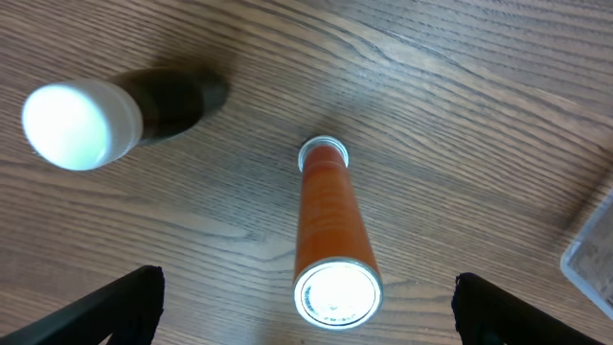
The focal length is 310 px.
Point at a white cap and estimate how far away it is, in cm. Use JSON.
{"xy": [81, 119], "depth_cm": 9.8}
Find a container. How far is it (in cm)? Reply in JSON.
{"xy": [337, 278], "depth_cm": 8.8}
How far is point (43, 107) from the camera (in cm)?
9.6
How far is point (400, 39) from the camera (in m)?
0.191
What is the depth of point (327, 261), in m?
0.087
